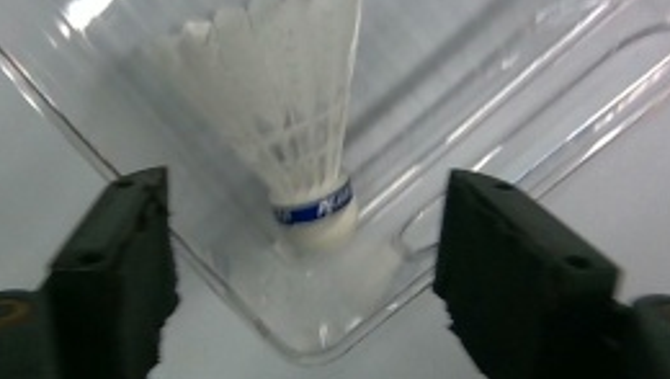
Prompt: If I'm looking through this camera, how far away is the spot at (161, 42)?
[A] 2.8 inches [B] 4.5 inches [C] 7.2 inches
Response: C

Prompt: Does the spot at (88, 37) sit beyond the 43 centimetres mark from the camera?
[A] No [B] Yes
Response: A

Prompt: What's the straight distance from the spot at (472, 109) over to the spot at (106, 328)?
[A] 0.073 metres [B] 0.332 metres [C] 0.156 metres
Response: C

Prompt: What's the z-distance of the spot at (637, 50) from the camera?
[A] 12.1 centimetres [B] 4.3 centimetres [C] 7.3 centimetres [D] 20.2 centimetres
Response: D

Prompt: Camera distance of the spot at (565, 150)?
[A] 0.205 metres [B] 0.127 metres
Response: A

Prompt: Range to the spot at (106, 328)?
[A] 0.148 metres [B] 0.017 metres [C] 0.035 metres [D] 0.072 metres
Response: D

